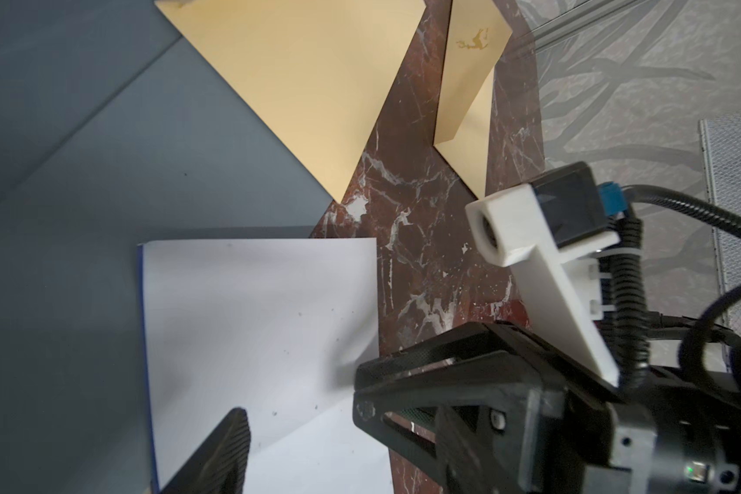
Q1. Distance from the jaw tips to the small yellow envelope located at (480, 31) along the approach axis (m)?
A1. Approx. 0.283m.

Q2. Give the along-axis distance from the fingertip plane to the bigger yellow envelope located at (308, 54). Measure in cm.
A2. Estimated 12.9cm.

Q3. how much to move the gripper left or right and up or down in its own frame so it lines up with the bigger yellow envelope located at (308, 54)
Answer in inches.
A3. The gripper should go 0.8in left and 4.2in up.

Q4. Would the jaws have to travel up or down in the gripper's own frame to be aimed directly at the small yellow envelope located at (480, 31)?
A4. It's up.

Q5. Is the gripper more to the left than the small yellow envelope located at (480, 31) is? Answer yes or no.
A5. Yes.

